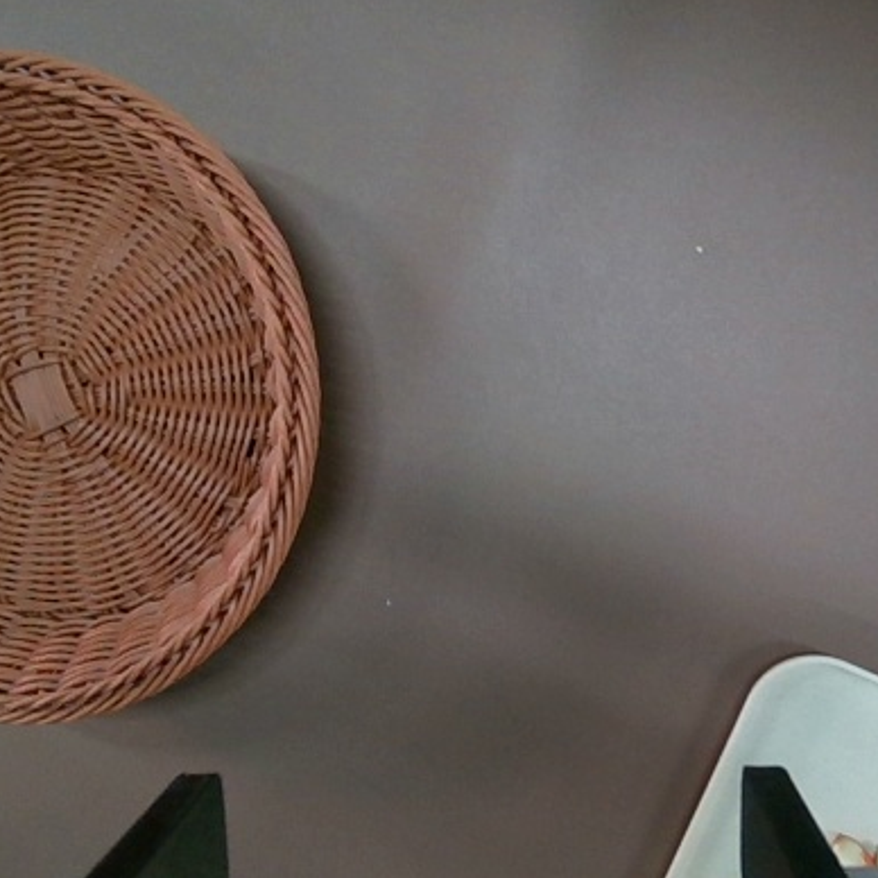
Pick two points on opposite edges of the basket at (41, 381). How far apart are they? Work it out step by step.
Physical size ≈ 28.7 cm
Edge pixels: (65, 62), (65, 720)
Apparent size = 720 − 62 = 658 px
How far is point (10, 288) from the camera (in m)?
0.430
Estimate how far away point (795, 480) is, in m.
0.407
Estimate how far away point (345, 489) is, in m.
0.427
